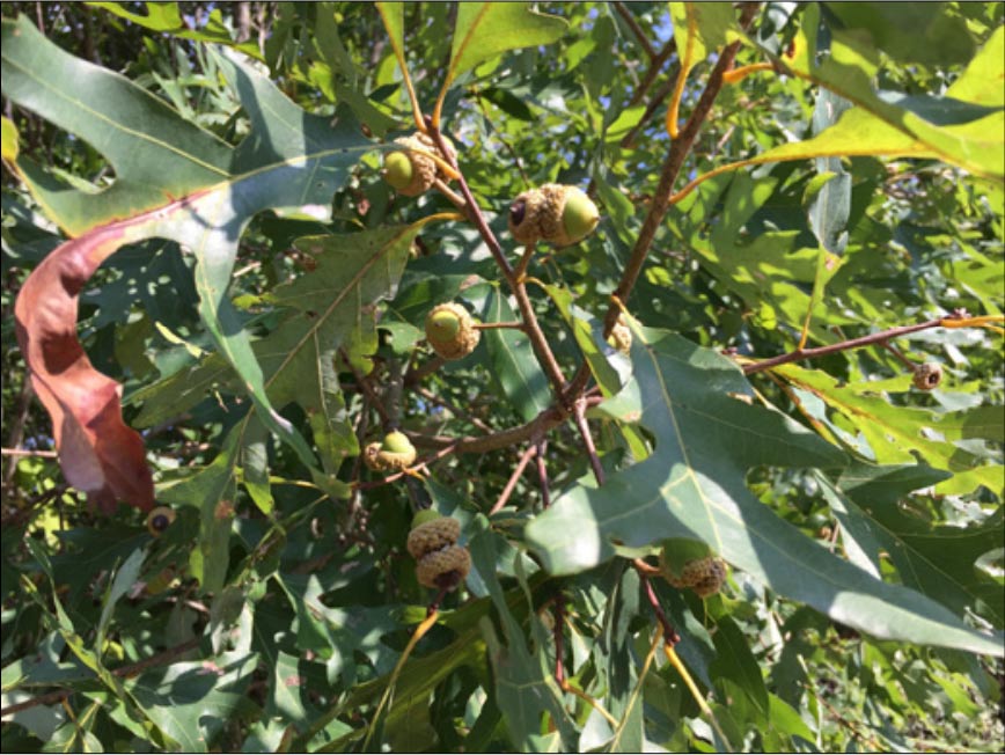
Figure out whether the brown branch at pixel (505,269) or the dry curled leaf at pixel (76,379) is nearer the camera.
Answer:
The dry curled leaf is nearer the lens.
Looking at this photo, what's the depth of the acorn on twig at pixel (552,215)?
Answer:
About 39 cm.
Which of these two is the bigger thing: the acorn on twig at pixel (552,215), the brown branch at pixel (505,269)?
Answer:
Looks like the brown branch.
